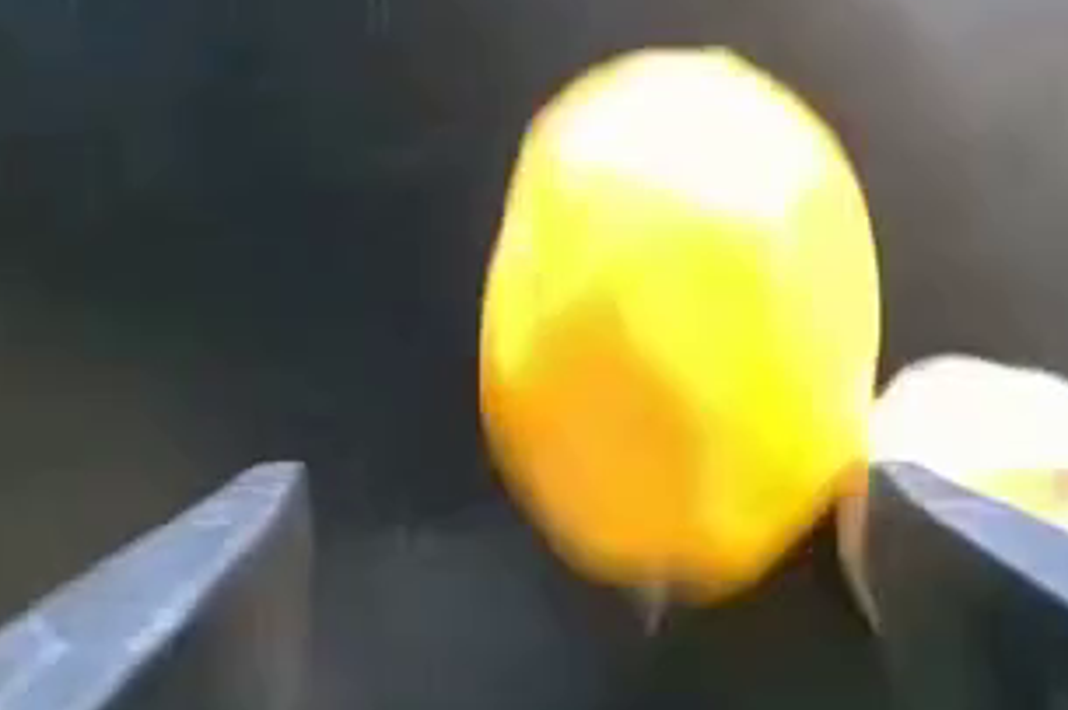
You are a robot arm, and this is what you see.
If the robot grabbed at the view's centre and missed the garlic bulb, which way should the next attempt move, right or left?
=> right
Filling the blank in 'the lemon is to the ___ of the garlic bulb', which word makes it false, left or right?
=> right
